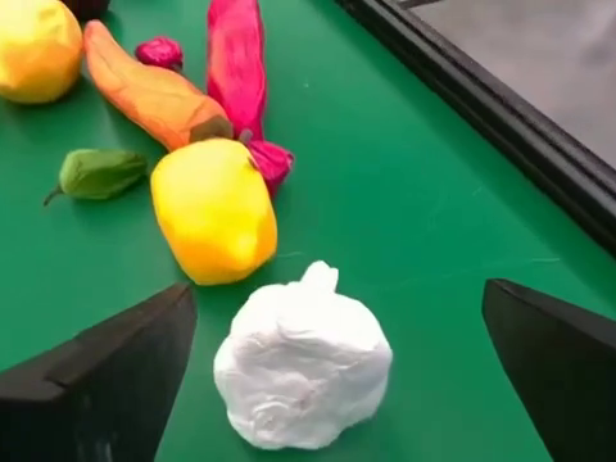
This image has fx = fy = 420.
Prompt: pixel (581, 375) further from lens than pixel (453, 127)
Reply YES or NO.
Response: NO

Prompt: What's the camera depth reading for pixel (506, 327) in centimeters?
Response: 9.8

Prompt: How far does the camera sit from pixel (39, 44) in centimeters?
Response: 21.2

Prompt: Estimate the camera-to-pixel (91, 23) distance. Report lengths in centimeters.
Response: 23.7

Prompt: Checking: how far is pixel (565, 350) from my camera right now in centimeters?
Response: 8.0

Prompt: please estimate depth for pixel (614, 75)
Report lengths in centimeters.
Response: 186.2

